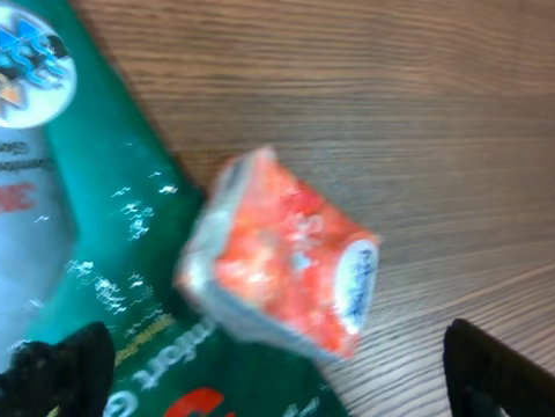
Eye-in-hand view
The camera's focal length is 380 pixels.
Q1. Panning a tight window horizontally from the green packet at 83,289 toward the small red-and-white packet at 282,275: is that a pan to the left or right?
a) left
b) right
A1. b

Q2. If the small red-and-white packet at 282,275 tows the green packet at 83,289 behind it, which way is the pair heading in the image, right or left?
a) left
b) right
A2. b

